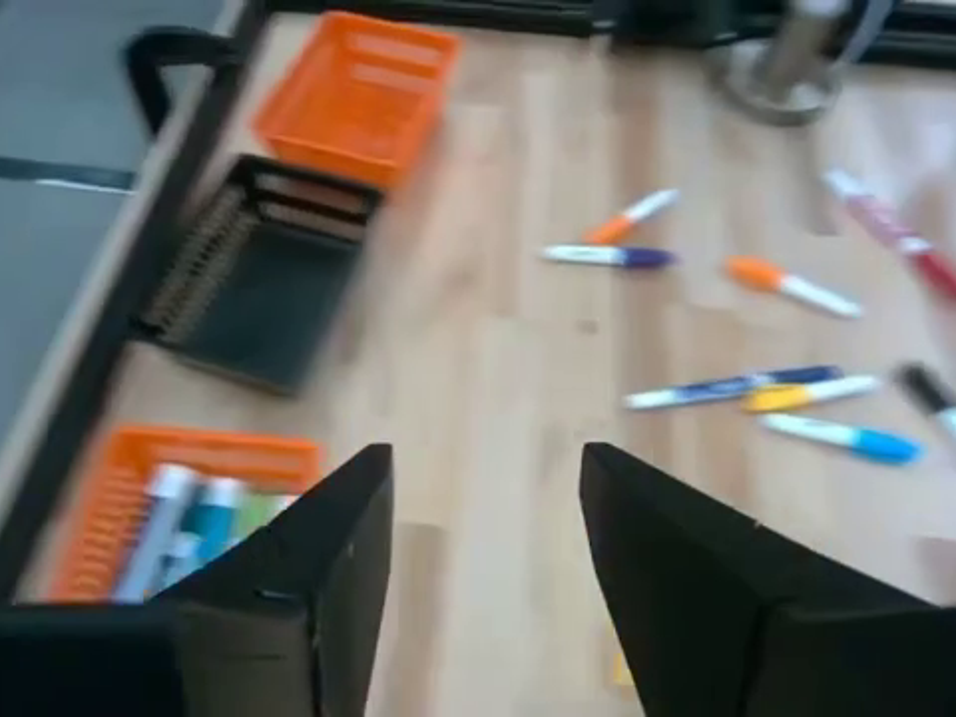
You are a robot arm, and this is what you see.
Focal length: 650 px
> Which lateral direction should the end effector move to get clear of the yellow-capped marker seen at (781, 397)?
left
> Say right or left: which way should the blue marker seen at (702, 391) move to be centred horizontally in this photo?
left
> With the black basket seen at (251, 291) held fixed, is a leftward move what the gripper needs to line up with it? Yes or no?
yes
> Moving forward 70 centimeters, would the gripper's fingertips go farther than the yellow-capped marker seen at (781, 397)? Yes or no?
yes
> Would the fingertips undershoot the blue marker seen at (702, 391) if the gripper advanced 40 centimeters? Yes or no?
no
